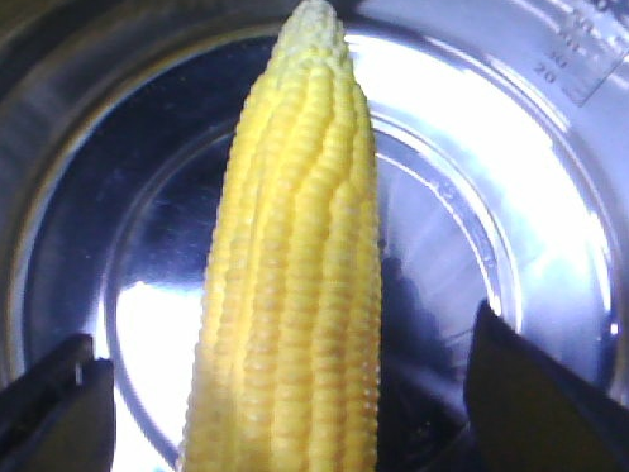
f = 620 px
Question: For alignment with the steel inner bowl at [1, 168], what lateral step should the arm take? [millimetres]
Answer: About 83mm to the left, I think.

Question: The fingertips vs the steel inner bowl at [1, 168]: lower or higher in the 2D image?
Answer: The fingertips are lower in the 2D image.

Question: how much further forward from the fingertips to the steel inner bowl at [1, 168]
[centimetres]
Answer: Approx. 7.6cm.

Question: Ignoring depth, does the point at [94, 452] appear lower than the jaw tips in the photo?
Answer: Yes.

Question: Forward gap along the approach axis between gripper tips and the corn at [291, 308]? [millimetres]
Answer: 37mm from the fingertips.

